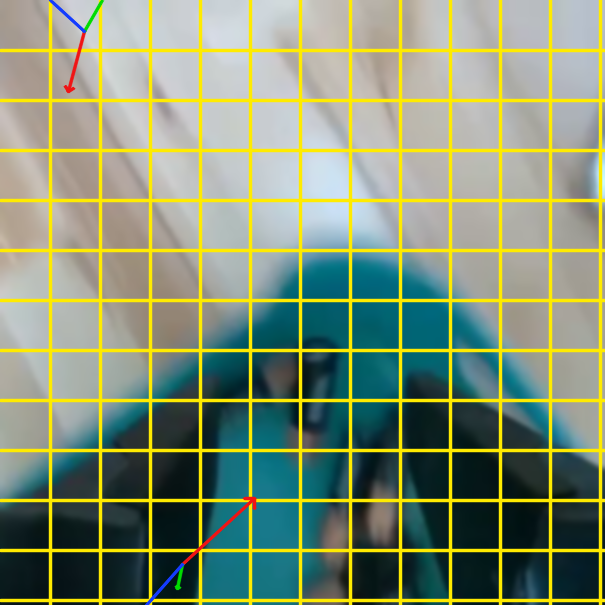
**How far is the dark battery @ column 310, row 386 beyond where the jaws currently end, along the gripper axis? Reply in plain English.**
74 millimeters in the pointing direction.

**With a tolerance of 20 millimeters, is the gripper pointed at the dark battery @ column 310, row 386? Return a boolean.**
False

